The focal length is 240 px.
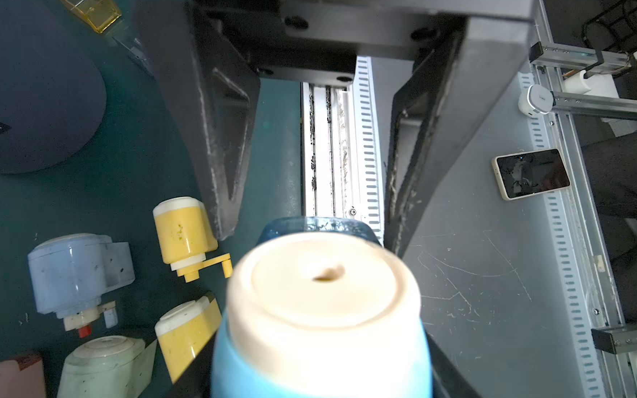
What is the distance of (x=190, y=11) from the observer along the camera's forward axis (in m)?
0.064

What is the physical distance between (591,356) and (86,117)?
851mm

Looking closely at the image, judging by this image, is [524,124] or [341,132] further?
[524,124]

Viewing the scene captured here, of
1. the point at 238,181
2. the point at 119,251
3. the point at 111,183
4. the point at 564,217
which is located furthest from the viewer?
the point at 564,217

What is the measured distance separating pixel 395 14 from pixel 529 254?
533mm

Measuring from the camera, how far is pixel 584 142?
0.533m

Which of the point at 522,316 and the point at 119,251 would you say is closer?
the point at 119,251

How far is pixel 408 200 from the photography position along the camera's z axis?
3.27 inches

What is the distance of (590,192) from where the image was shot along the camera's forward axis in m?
0.490

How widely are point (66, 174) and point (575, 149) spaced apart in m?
0.890

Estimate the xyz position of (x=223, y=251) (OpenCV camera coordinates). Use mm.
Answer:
(-133, 68, 342)

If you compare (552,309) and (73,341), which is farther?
(552,309)

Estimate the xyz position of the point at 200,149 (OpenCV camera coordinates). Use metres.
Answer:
(-0.039, -0.016, 0.079)

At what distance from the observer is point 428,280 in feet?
1.282

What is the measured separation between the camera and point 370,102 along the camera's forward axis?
424 millimetres

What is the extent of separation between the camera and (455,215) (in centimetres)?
41.9

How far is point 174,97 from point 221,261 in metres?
0.257

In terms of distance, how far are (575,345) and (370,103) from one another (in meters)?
0.520

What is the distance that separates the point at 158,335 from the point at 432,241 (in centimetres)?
38.4

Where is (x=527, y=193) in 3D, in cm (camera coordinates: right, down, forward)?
(38.1, -1.0, 44.5)

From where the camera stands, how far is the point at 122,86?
1.141 ft

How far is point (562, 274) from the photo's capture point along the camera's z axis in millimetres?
443

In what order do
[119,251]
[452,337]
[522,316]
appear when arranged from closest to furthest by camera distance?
[119,251] < [452,337] < [522,316]
